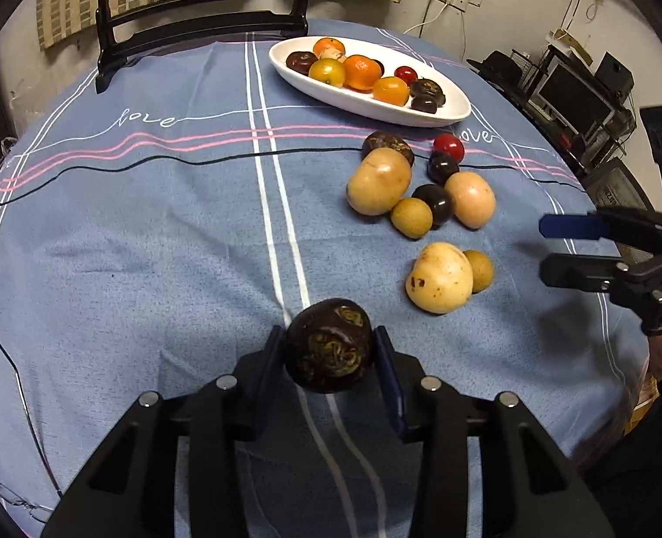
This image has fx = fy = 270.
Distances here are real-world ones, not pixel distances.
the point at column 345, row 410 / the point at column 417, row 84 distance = 34.6 centimeters
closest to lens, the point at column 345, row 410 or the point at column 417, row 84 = the point at column 345, row 410
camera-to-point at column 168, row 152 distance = 16.7 centimeters
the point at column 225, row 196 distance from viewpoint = 16.2 centimeters
